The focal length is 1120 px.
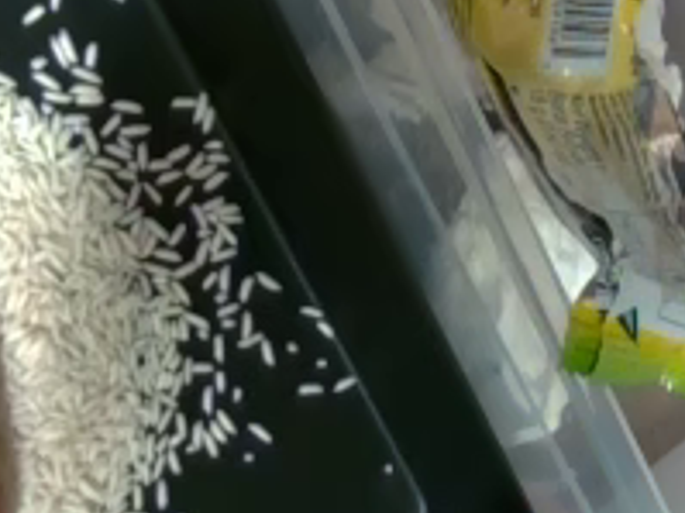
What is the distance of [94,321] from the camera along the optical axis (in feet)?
0.848

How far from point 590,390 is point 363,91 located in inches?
2.77

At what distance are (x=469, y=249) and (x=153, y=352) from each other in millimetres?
91

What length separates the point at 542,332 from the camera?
199 millimetres

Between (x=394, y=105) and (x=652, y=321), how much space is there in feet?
0.202

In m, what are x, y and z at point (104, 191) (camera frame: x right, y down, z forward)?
(-0.053, -0.014, 0.258)

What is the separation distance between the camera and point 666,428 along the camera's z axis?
0.333 meters

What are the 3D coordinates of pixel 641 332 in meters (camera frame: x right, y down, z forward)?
(0.055, 0.014, 0.200)

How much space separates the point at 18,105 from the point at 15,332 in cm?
4.9

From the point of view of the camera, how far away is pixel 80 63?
254 mm

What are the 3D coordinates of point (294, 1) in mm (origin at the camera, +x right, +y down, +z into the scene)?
(-9, -48, 217)

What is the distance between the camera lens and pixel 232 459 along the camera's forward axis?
0.906 ft

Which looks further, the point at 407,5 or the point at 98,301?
the point at 98,301

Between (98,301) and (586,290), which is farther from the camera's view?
(98,301)

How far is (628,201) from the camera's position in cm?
22.3

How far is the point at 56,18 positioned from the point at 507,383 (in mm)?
126

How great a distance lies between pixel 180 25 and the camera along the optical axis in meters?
0.261

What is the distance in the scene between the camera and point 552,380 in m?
0.207

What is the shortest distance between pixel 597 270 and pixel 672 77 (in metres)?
0.091

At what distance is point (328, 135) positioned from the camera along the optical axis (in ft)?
0.784
